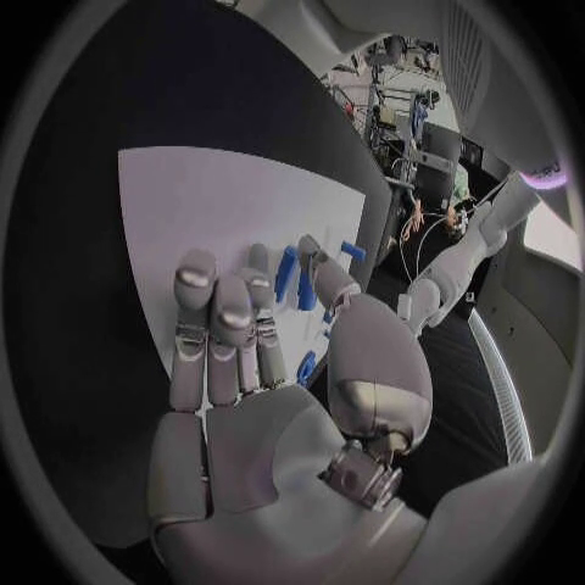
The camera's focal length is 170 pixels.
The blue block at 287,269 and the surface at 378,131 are 1532 millimeters apart.
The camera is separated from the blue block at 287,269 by 166 millimeters.
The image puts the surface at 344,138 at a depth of 184 millimeters.
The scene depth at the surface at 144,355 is 90 millimeters.
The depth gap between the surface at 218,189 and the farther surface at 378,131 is 886 millimeters.
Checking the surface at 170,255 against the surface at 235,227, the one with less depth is the surface at 170,255.
